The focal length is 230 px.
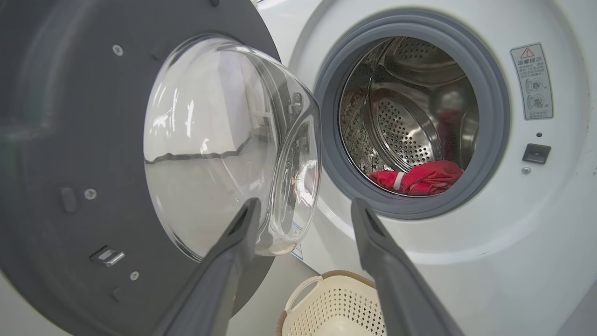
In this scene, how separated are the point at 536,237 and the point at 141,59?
1.471 ft

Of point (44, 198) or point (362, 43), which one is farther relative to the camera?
point (362, 43)

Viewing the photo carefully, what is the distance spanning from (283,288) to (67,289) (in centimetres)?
58.8

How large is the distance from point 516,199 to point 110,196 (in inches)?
16.74

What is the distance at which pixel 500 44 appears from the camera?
242 mm

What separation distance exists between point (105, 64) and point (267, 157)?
144mm

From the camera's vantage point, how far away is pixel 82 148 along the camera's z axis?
0.139 m

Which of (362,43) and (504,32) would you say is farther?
(362,43)

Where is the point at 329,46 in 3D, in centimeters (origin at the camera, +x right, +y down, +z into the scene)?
(5.8, -21.6, 40.4)

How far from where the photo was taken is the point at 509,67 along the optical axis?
24.3 cm

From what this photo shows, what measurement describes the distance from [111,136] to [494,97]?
385mm

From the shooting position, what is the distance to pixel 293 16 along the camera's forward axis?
42.0cm

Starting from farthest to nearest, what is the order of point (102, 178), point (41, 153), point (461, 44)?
1. point (461, 44)
2. point (102, 178)
3. point (41, 153)

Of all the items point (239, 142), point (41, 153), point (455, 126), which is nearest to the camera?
point (41, 153)

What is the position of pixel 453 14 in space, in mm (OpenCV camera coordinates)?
(188, -184, 262)

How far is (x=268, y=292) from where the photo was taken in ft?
2.088

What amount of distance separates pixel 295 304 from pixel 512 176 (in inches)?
16.82

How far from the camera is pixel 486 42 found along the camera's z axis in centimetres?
25.1

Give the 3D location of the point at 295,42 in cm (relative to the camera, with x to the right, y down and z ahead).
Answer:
(-0.3, -24.3, 43.9)

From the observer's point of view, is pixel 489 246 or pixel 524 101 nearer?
pixel 524 101

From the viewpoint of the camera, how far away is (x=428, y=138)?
2.195 feet

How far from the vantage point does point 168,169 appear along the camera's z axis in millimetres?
182

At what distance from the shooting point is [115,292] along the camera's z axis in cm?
15.7
